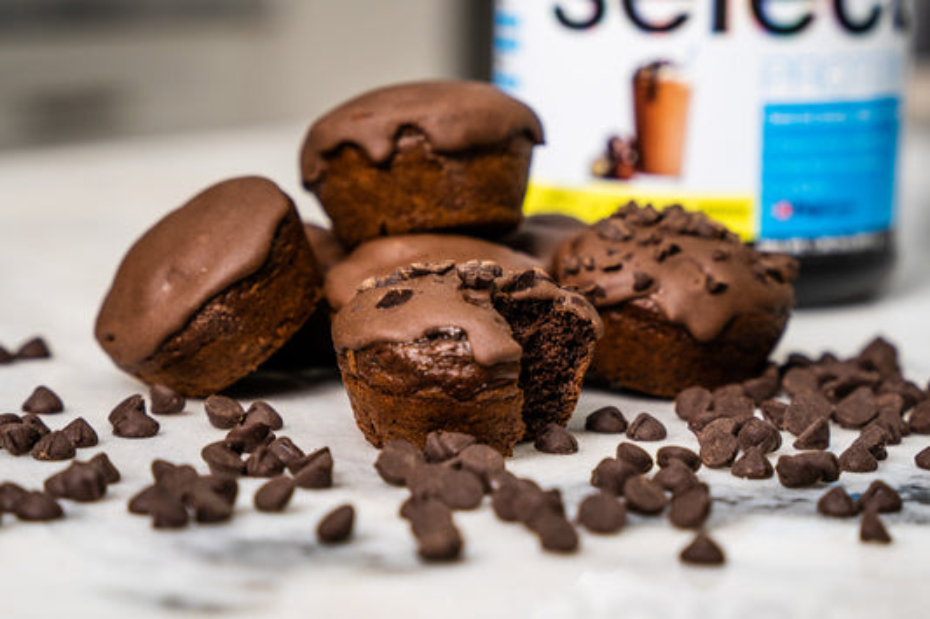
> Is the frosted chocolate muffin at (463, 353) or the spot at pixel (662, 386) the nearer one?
the frosted chocolate muffin at (463, 353)
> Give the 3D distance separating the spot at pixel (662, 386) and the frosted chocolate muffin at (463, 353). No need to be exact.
9 centimetres
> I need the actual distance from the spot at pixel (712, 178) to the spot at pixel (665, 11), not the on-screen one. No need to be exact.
5 centimetres
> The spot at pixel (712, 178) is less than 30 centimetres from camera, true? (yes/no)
no
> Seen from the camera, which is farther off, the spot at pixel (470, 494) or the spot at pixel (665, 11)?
the spot at pixel (665, 11)
